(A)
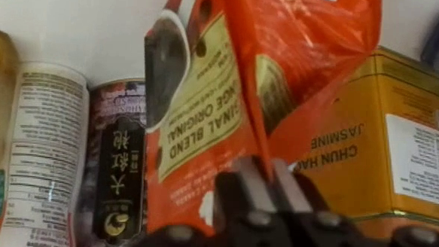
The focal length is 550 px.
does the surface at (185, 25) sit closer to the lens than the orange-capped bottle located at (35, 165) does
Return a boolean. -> True
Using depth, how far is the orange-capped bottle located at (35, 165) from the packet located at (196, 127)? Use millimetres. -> 164
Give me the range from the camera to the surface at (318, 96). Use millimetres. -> 179
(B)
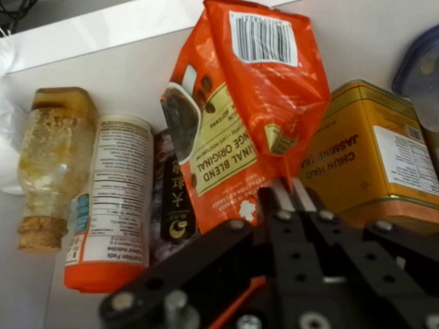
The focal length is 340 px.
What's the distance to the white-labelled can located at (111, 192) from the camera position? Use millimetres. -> 256
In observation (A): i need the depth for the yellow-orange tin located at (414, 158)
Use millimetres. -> 320
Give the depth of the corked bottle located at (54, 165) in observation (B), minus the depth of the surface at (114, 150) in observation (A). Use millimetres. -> -112
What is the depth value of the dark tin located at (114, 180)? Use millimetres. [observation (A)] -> 339
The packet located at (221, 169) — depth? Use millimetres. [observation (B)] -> 183
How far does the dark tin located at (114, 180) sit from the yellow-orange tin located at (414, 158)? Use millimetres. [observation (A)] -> 175
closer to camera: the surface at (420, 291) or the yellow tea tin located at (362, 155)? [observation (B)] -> surface at (420, 291)
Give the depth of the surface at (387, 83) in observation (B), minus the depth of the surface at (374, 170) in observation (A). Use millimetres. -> -42
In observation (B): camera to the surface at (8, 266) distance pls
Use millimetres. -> 318
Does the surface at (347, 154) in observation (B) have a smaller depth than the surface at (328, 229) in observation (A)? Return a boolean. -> False
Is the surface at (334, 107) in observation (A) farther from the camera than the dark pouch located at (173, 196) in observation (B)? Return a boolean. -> True
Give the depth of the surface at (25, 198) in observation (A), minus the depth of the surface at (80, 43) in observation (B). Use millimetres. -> 77
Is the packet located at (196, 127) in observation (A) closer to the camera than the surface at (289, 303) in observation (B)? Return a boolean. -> False
